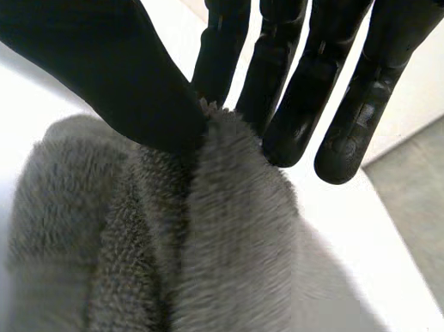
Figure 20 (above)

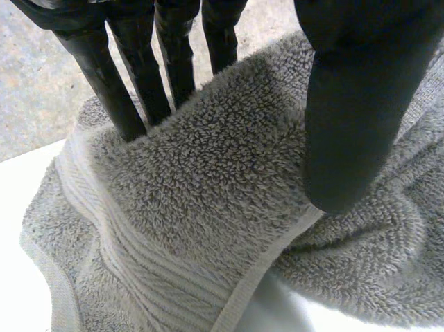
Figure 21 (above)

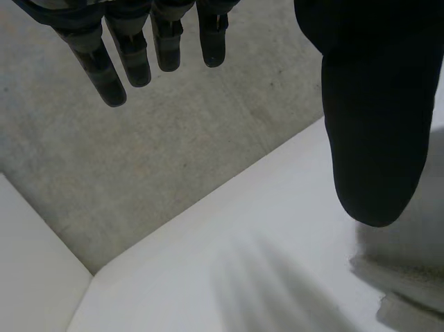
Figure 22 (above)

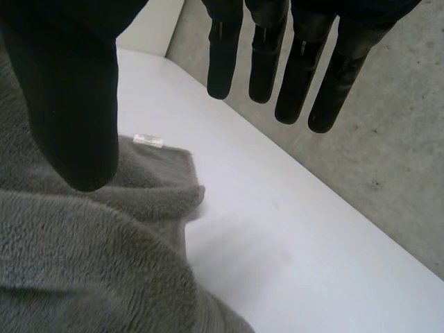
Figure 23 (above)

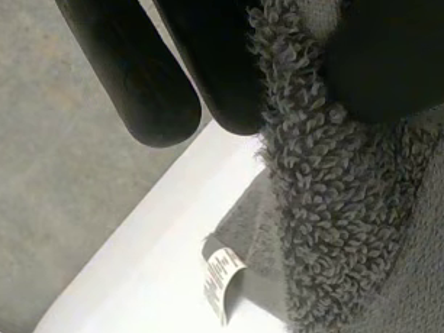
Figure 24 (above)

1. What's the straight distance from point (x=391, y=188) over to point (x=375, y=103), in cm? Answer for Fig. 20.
76.1 centimeters
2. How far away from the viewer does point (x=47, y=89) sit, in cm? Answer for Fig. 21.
57.0 centimeters
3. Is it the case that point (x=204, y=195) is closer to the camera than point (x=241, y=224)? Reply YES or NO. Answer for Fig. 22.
NO
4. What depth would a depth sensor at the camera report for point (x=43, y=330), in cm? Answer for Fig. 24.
68.4 centimeters
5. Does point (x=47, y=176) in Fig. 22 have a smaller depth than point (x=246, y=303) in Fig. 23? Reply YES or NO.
NO
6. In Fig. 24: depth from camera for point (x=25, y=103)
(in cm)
66.7 centimeters
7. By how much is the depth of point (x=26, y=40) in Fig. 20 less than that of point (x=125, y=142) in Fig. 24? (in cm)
63.6 centimeters
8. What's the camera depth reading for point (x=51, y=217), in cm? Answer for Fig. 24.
70.3 centimeters
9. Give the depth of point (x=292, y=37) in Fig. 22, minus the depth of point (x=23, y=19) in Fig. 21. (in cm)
18.7 centimeters
